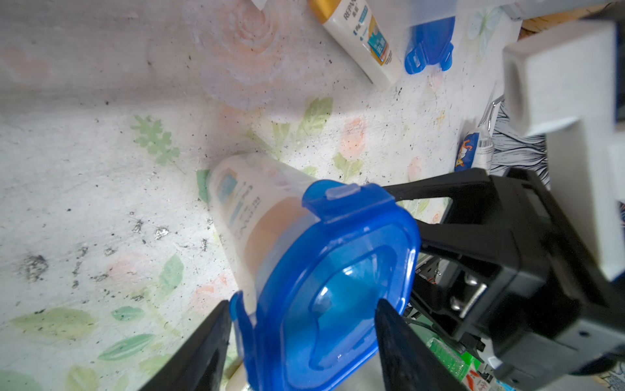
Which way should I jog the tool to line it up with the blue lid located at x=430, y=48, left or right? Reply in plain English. The lateral correction needed for the blue lid located at x=430, y=48 is to the right.
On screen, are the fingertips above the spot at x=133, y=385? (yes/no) Yes.
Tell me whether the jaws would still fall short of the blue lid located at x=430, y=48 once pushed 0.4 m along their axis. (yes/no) No.
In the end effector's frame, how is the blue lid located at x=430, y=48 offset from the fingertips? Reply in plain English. In the gripper frame, the offset from the fingertips to the blue lid located at x=430, y=48 is 0.164 m right, 0.113 m up and 0.271 m forward.
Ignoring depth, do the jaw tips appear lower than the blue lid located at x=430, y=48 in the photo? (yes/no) Yes.
